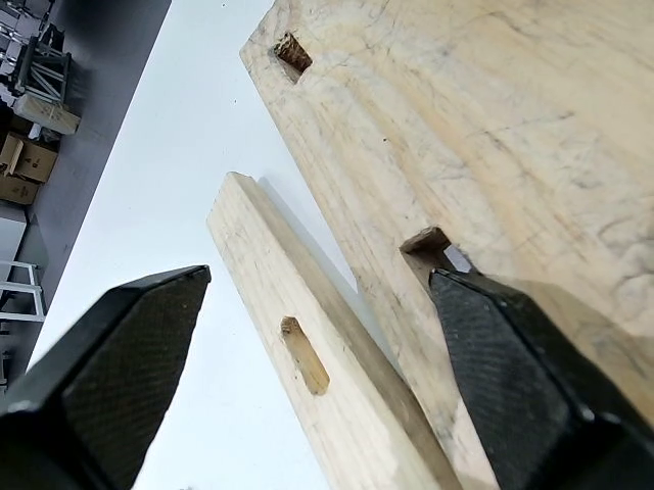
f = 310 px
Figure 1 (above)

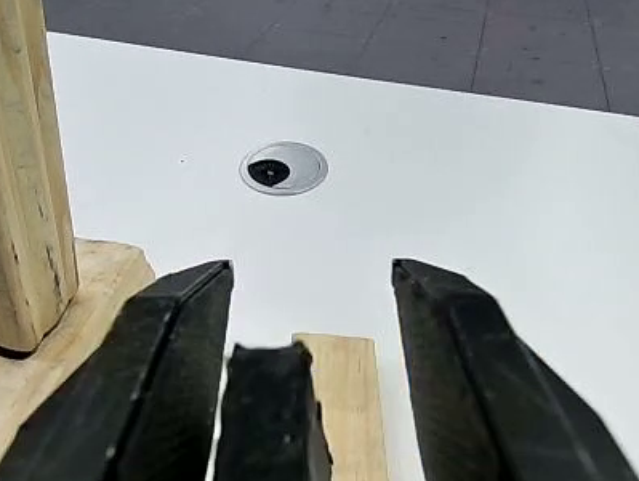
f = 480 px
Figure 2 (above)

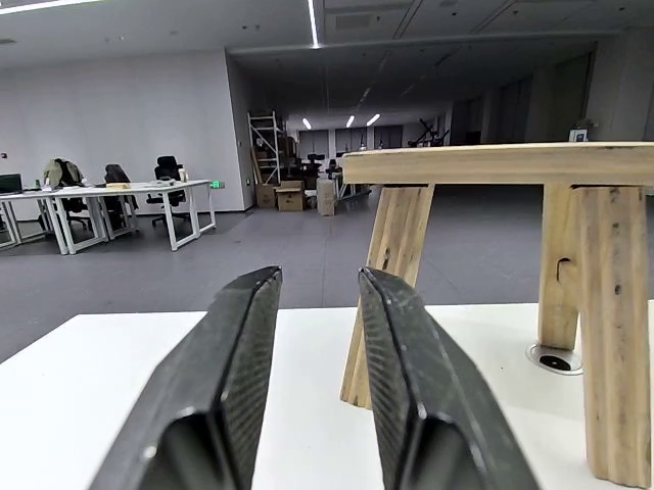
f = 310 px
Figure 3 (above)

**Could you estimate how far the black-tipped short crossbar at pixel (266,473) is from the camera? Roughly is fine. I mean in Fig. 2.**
0.06 metres

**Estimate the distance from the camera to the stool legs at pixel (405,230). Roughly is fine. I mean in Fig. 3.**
0.28 metres

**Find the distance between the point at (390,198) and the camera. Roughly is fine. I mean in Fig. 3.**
0.28 metres

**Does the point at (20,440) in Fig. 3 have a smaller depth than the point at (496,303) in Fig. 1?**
no

